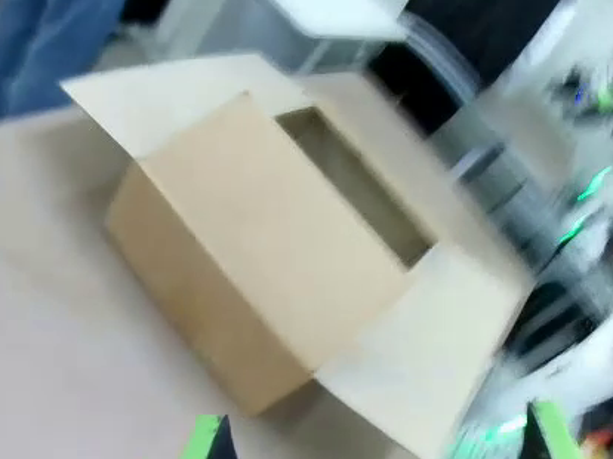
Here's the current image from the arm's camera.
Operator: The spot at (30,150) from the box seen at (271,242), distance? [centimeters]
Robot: approx. 29.1 cm
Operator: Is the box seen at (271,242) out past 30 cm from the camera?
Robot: yep
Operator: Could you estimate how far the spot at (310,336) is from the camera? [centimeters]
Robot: approx. 44.5 cm
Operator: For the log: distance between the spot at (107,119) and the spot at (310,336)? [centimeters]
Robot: approx. 28.2 cm
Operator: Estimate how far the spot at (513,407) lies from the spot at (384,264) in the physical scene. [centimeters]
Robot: approx. 61.8 cm
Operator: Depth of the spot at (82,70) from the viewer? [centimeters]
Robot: approx. 123.4 cm
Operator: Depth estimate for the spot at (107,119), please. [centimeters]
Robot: approx. 49.0 cm
